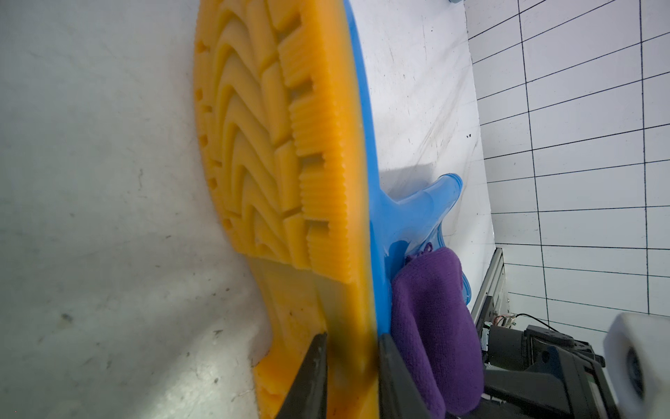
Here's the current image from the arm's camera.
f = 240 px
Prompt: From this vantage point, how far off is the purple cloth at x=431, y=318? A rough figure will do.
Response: About 5 inches

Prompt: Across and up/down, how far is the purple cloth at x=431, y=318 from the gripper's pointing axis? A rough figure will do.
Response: Right: 2 inches, down: 1 inch

